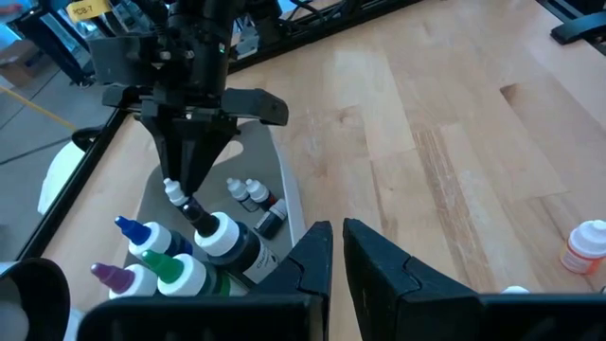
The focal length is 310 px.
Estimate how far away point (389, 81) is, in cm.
39.2
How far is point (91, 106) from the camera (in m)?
3.385
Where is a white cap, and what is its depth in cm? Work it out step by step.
Pixel: (218, 242)
Endpoints: (205, 250), (231, 219)
Size in pixels = sqrt((231 - 205)^2 + (250 - 219)^2) = 40 px
Real size: about 2.6 cm
Distance = focal length * real size / size in pixels = 310 * 2.6 / 40 = 20.1 cm
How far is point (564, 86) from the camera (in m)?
0.288
